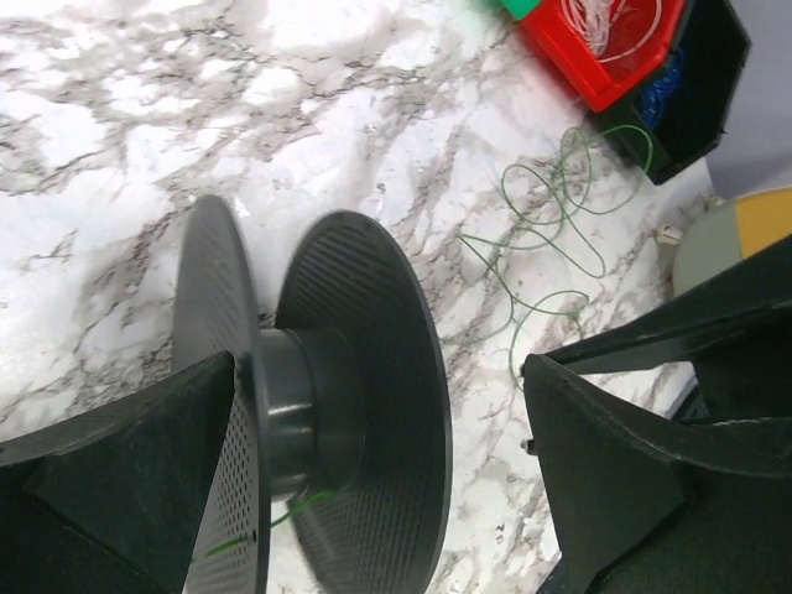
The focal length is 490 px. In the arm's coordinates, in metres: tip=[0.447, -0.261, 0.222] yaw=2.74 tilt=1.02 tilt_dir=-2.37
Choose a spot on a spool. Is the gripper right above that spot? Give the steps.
Spool: pixel (342, 411)
Spot straight below the gripper: (228, 339)
Offset right in the image ≈ 0.012 m
Offset up in the image ≈ -0.023 m
Image right, in the arm's axes = (cos(yaw), sin(yaw)) = (cos(2.74), sin(2.74)) = (-0.920, 0.391)
Image up, in the arm's axes = (-sin(yaw), cos(yaw)) = (-0.391, -0.920)
Move = offset right · image right + offset up · image up = 0.012 · (-0.920, 0.391) + (-0.023) · (-0.391, -0.920) = (-0.002, 0.026) m
New position = tip + move = (0.447, -0.261) + (-0.002, 0.026) = (0.445, -0.235) m
Length of the move = √((-0.002)² + 0.026²) = 0.026 m
Lined up (within 0.02 m)? 0.026 ≥ 0.02, so no
